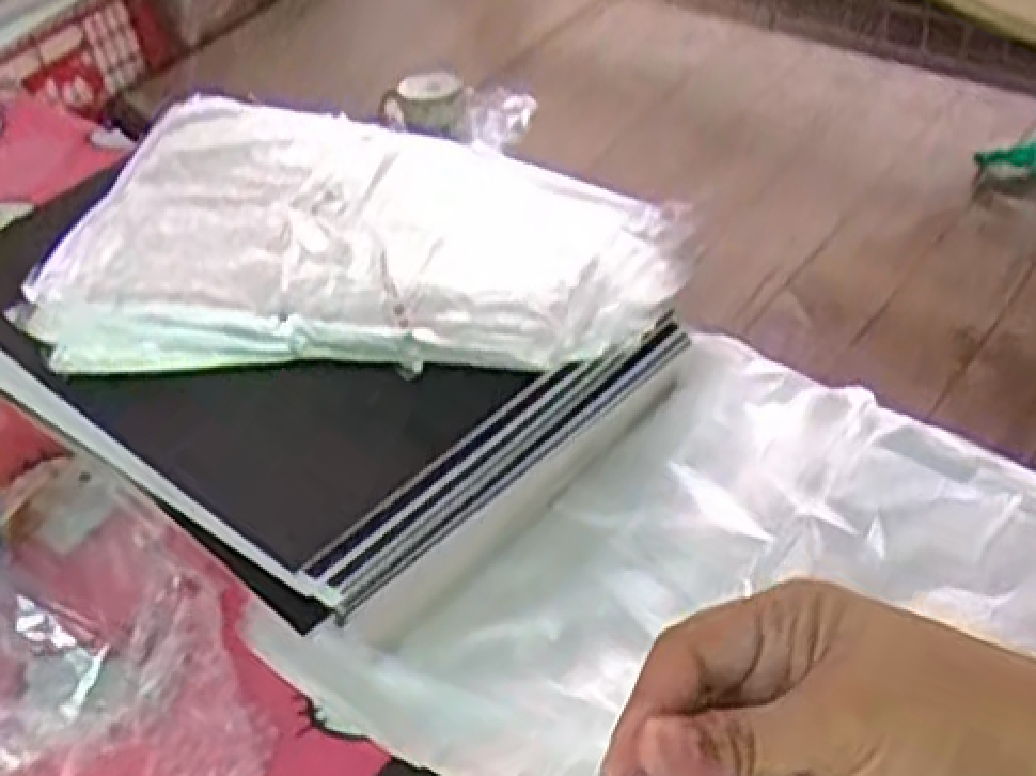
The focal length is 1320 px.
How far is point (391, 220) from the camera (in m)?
0.763
